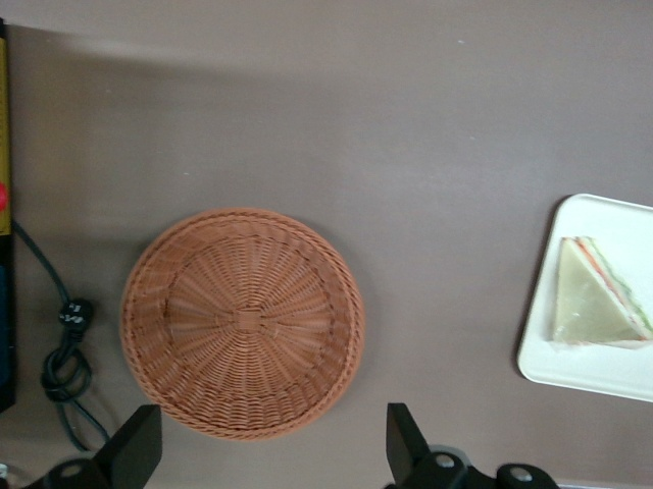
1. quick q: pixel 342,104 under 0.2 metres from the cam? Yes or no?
No.
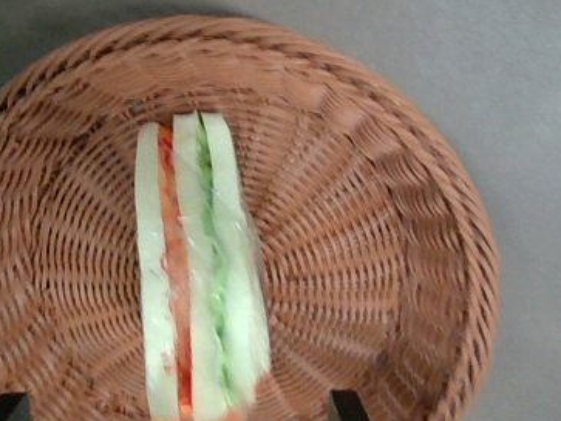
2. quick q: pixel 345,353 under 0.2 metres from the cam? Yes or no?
No.
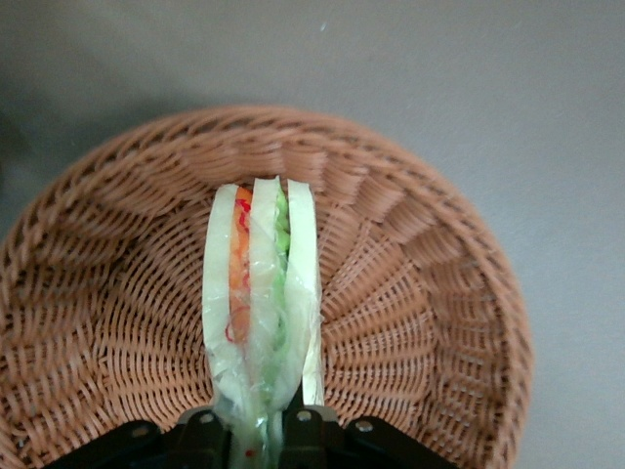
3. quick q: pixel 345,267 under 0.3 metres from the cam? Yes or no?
Yes.
